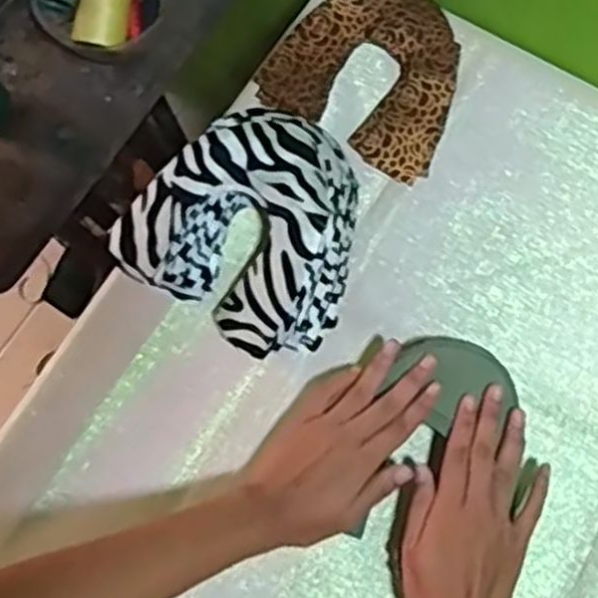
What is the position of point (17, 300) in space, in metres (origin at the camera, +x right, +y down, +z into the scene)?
(-0.480, -0.006, 1.434)

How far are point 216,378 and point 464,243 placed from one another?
23.1 cm

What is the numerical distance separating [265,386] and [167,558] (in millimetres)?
181

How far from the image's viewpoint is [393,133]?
66.5cm

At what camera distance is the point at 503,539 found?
0.55 metres

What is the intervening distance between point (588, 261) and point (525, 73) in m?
0.18

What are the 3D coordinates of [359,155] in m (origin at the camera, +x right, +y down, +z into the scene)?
(0.053, -0.125, 0.673)

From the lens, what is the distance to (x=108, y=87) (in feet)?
2.36

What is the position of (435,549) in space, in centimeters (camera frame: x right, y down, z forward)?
(9.5, 16.7, 55.8)

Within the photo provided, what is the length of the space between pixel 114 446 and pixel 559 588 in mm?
353

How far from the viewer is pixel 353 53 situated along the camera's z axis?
67.9cm

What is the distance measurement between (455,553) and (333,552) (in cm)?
10.3

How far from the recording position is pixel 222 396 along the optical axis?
2.152 feet

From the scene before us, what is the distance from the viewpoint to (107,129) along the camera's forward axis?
2.350 ft

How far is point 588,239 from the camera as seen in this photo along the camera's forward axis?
2.119ft

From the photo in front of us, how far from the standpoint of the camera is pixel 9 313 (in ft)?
4.71

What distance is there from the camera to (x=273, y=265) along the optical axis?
612 millimetres
